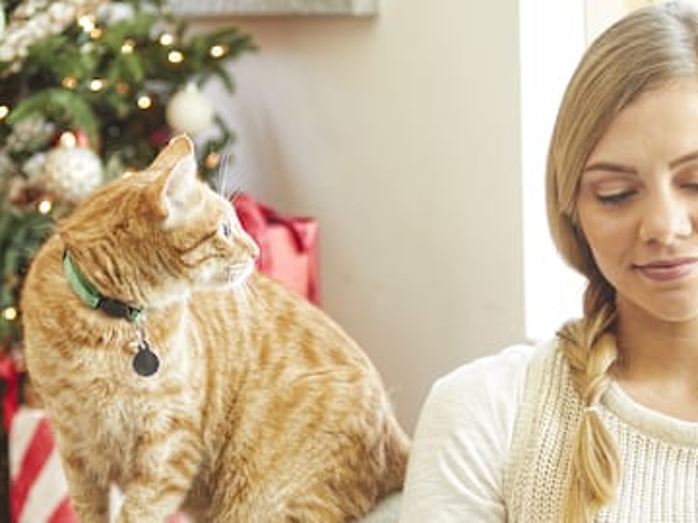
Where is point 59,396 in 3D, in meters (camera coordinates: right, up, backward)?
(-0.27, -0.12, -1.74)

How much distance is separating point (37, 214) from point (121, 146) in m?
0.23

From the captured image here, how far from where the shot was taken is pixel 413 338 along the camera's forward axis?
128 inches

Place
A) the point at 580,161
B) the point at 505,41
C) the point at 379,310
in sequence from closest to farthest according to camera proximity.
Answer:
1. the point at 580,161
2. the point at 505,41
3. the point at 379,310

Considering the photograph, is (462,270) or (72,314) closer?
(72,314)

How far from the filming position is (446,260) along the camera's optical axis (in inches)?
123

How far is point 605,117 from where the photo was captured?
1516 millimetres

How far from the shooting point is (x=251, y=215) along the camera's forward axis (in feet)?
9.92

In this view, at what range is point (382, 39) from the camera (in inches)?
127

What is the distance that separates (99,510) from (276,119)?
6.43ft

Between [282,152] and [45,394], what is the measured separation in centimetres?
194

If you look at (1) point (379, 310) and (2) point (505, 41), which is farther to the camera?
(1) point (379, 310)

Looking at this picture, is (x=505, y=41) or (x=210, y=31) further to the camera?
(x=210, y=31)

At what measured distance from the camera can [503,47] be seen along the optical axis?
287 cm

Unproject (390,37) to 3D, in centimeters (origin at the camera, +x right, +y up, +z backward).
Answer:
(7, 38, -320)

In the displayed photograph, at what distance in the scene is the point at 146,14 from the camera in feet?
10.9

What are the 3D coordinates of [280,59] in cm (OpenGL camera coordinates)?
(-13, 39, -361)

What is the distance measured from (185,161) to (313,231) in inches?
64.4

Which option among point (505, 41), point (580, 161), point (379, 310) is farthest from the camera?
point (379, 310)

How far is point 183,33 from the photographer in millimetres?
3438

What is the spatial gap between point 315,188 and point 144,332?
186cm

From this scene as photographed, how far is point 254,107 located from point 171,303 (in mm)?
2064

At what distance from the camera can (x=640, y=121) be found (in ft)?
4.93
